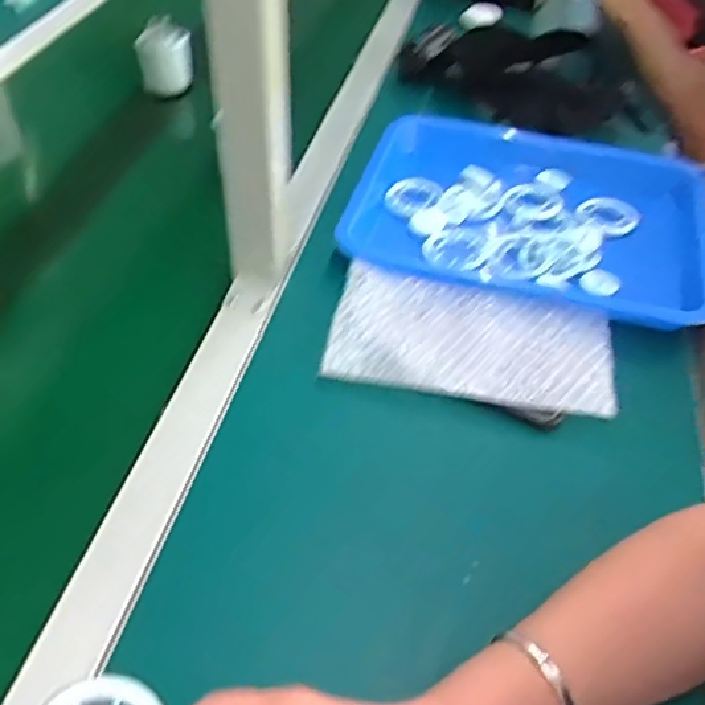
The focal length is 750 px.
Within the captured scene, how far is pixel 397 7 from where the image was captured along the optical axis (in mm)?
1156

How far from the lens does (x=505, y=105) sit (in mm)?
906

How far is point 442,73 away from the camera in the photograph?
0.917 m

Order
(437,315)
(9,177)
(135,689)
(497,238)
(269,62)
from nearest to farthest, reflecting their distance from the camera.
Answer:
(135,689) → (269,62) → (437,315) → (497,238) → (9,177)

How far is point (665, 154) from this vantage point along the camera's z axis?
30.70 inches

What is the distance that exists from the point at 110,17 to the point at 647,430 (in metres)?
1.576

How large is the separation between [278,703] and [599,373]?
348mm

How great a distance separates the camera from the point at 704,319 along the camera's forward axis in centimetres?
61.8

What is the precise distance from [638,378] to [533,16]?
2.463 ft

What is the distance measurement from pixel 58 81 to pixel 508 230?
4.838 ft

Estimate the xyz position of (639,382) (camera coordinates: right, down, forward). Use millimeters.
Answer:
(221, 23, 578)

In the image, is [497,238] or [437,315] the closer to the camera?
[437,315]

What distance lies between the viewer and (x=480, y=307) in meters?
0.616

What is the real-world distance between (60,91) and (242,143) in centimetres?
147.2

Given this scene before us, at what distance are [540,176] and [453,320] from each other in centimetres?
26.0

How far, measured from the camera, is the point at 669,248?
0.647 metres

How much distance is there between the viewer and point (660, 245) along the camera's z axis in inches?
26.09

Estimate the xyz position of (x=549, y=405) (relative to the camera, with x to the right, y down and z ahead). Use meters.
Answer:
(0.145, 0.039, 0.553)

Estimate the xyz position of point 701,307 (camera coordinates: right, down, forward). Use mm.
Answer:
(289, -37, 620)

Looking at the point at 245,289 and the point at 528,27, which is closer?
the point at 245,289

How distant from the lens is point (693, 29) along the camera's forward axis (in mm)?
1285

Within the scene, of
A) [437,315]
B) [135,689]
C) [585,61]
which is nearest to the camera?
[135,689]
